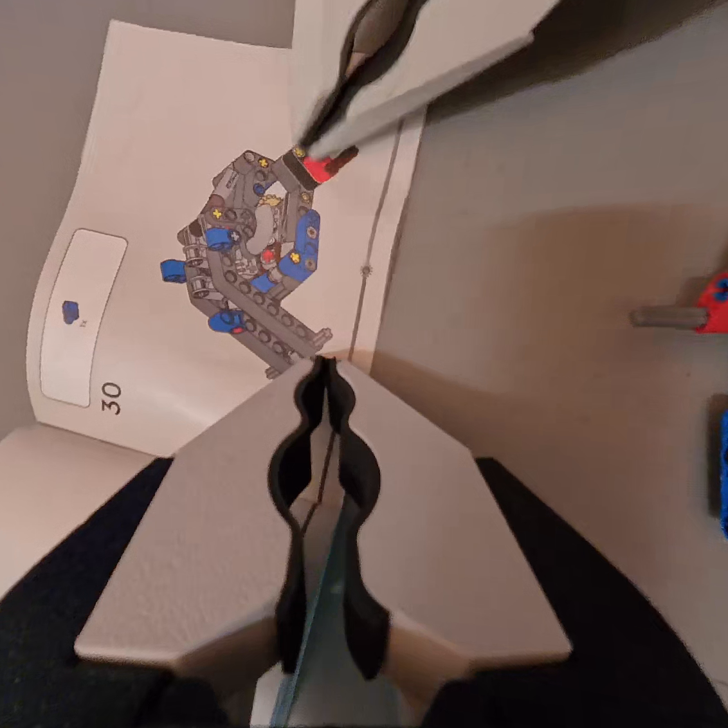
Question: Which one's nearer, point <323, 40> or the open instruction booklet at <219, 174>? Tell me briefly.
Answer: Should be point <323, 40>.

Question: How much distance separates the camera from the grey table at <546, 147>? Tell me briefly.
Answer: Roughly 6.2 inches from the viewpoint.

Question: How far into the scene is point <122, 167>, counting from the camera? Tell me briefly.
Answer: Looks like 6.8 inches.

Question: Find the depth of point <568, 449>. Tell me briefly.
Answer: Close to 5.7 inches.

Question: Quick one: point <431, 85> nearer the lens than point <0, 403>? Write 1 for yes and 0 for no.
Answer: 1

